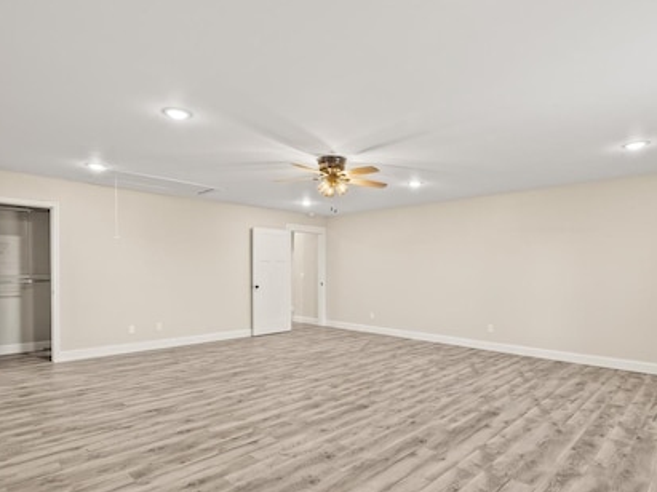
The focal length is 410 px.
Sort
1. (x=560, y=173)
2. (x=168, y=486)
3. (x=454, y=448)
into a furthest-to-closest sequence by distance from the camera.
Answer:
(x=560, y=173), (x=454, y=448), (x=168, y=486)

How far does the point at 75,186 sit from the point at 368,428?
5429 millimetres

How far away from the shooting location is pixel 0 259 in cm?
656

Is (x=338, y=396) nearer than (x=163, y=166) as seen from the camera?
Yes

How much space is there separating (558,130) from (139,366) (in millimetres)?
5574

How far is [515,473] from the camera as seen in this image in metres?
2.45

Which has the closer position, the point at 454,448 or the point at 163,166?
the point at 454,448

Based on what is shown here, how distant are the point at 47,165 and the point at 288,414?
14.0 feet

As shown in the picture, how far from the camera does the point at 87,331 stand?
238 inches

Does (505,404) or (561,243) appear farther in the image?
(561,243)

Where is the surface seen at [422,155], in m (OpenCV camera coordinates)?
(1.03, -0.95, 4.47)

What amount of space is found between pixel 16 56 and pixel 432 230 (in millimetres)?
6131

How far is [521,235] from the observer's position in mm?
6237

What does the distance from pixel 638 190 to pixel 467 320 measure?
3.02 meters

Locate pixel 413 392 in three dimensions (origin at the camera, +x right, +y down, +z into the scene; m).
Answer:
(0.91, 1.57, 4.21)

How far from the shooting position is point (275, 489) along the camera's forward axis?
230 cm

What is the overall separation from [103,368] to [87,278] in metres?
1.45

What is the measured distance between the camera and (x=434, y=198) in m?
7.02

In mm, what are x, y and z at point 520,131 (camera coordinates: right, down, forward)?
(1704, -990, 3653)

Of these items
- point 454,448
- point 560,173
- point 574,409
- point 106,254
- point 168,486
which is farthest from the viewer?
point 106,254

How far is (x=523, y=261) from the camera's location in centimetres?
619

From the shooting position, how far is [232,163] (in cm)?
490

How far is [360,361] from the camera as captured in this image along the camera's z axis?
5.67 meters
